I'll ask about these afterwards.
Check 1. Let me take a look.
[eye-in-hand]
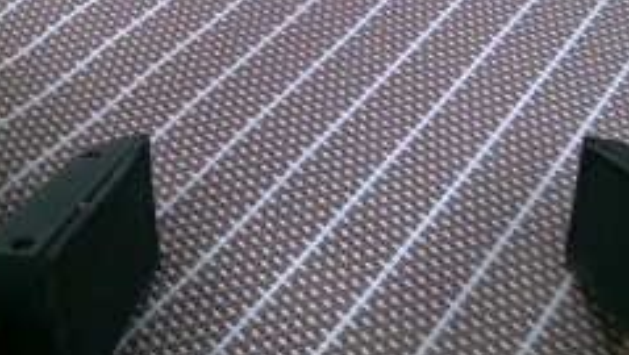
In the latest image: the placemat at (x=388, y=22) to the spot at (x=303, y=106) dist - 29 millimeters
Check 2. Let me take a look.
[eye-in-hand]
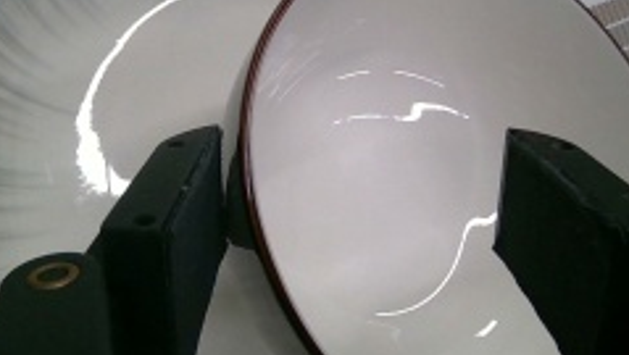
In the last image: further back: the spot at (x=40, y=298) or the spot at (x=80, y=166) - the spot at (x=80, y=166)
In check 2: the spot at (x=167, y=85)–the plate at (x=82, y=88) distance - 24 millimeters
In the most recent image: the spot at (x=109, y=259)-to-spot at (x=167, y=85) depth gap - 95 millimeters
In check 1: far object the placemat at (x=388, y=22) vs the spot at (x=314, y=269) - the placemat at (x=388, y=22)
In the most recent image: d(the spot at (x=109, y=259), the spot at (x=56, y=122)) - 91 millimeters
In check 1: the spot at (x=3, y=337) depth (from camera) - 63 millimeters
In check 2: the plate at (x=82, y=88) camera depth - 155 millimeters
